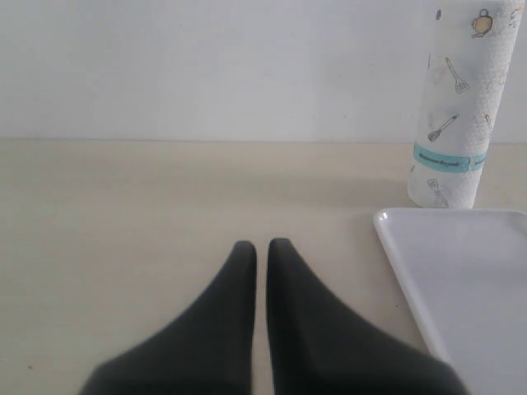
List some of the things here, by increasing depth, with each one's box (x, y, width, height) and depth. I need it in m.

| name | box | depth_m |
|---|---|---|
| white plastic tray | [374, 208, 153, 187] | 0.404 |
| paper towel roll | [408, 0, 117, 208] | 0.417 |

